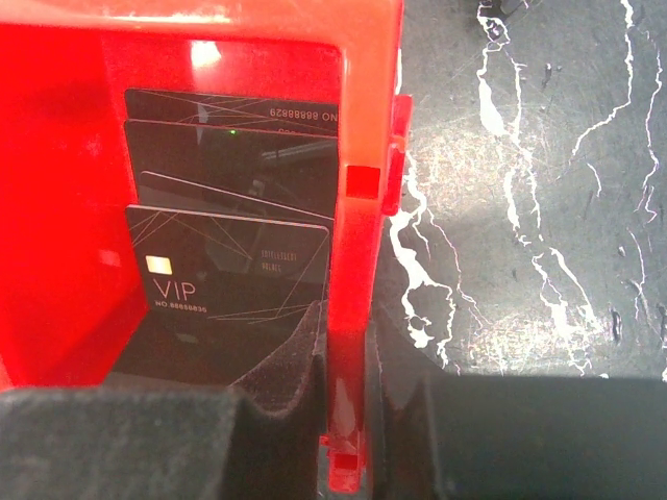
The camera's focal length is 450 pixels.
Of pixel (x=140, y=313) and pixel (x=50, y=348), the one nearer the lens is pixel (x=50, y=348).
The distance separating pixel (x=92, y=383) and pixel (x=636, y=133) is roughly 9.8 in.
Pixel (x=636, y=133) sits 7.6 in from the camera.
Measured from the camera, pixel (x=615, y=433) is 1.2 in away.
The distance between the lens and pixel (x=122, y=21) is 3.4 in.
The range from the camera to pixel (x=309, y=369) is 3.5 in.
Pixel (x=92, y=383) is at a depth of 6.9 in.
From pixel (x=615, y=433) to pixel (x=50, y=348) it is 6.8 in.
